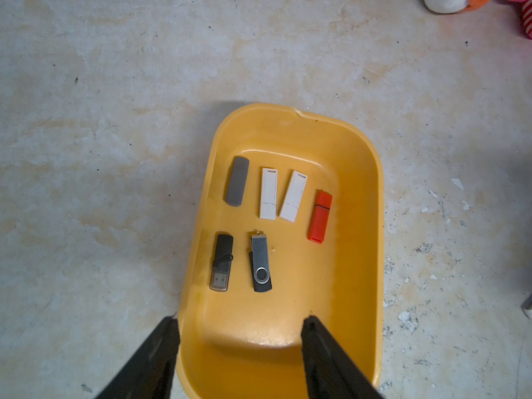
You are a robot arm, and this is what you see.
How far across, left or right, is the white flash drive seen at [299, 179] from the jaws? Use inches. Tell me briefly.
Answer: My estimate is 2.5 inches right.
how far till the fingertips are even with the white flash drive seen at [299, 179]
Use inches. Tell me briefly.
Answer: Around 7.3 inches to go.
